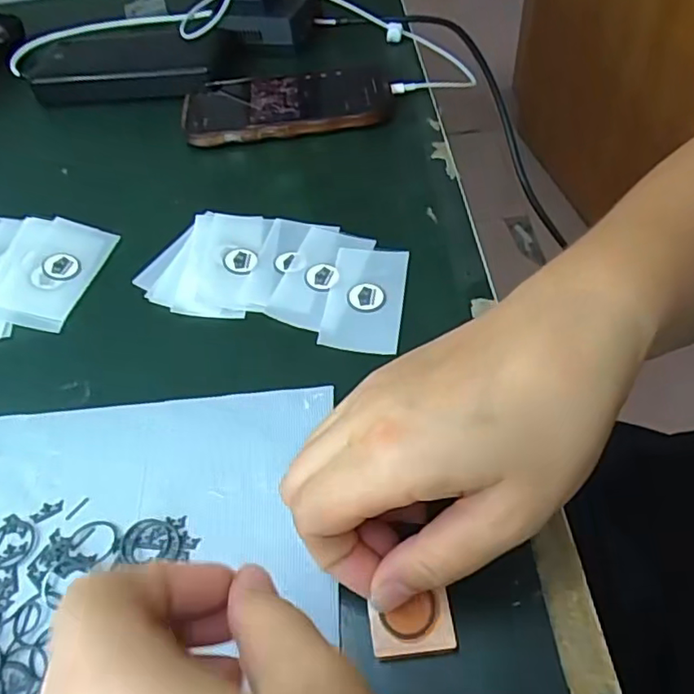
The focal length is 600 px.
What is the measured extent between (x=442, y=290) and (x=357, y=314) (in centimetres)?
5.0

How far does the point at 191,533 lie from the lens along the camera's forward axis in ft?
0.815

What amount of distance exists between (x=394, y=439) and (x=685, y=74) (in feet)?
3.516

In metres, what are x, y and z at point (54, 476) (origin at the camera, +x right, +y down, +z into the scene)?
(-0.132, 0.059, 0.271)

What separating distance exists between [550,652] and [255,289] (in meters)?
0.220

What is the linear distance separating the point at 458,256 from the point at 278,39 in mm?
291

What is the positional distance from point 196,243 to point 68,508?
164 mm

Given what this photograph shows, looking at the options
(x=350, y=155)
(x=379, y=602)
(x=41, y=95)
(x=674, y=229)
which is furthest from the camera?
(x=41, y=95)

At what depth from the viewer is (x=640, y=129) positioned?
1.071 m

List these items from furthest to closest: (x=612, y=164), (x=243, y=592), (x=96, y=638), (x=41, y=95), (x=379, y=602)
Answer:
1. (x=612, y=164)
2. (x=41, y=95)
3. (x=379, y=602)
4. (x=243, y=592)
5. (x=96, y=638)

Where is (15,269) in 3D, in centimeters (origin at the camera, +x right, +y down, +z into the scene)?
(-19.3, -4.5, 34.8)

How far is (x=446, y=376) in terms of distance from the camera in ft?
0.634

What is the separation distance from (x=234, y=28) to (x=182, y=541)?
435 millimetres

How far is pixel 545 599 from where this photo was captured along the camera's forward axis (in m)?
0.221

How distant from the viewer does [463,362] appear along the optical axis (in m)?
0.196

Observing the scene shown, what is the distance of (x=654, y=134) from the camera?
1.076 m

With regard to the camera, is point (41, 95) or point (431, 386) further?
point (41, 95)

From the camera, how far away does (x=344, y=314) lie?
0.317 metres

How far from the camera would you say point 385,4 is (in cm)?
69.2

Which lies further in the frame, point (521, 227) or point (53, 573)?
point (521, 227)

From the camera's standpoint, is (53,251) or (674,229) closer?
(674,229)

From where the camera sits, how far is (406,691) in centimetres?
21.5

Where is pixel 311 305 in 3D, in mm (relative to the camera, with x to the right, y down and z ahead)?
(-19, -23, 323)
